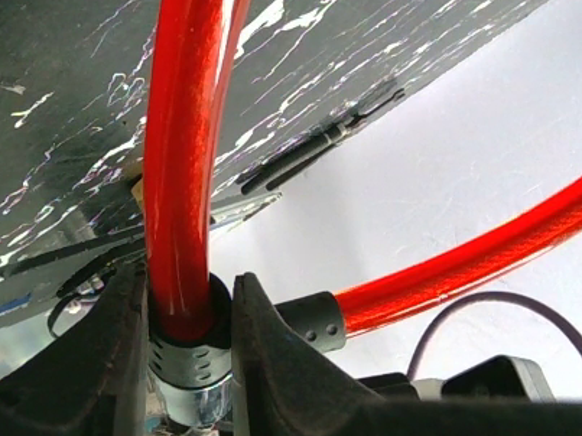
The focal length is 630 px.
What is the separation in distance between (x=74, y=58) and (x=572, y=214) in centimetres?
13.7

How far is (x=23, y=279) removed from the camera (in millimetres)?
376

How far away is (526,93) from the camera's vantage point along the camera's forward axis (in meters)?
0.710

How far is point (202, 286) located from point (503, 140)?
65.3cm

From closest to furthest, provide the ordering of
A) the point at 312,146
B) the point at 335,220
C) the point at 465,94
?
the point at 312,146 < the point at 465,94 < the point at 335,220

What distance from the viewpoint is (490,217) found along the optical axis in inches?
29.22

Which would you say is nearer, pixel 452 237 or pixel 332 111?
pixel 332 111

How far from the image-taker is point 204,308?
13.3 cm

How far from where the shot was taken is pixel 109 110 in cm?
19.5

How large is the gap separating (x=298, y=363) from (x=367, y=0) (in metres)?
0.205

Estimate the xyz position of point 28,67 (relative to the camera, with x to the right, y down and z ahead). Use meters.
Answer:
(-0.062, -0.036, 0.139)

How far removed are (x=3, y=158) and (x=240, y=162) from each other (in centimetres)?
26.5

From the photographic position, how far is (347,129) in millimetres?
570

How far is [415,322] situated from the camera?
78.4cm

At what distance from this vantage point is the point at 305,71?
1.027 ft

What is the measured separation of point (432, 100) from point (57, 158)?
595mm

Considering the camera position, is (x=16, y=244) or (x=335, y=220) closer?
(x=16, y=244)

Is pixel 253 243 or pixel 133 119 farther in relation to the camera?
pixel 253 243

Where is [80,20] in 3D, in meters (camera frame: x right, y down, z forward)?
(-0.047, -0.045, 0.135)

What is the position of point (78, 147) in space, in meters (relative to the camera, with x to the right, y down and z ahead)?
(-0.074, -0.025, 0.211)

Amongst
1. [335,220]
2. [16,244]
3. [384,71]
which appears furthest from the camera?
[335,220]

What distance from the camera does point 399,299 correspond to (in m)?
0.180

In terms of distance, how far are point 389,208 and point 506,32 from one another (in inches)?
9.08
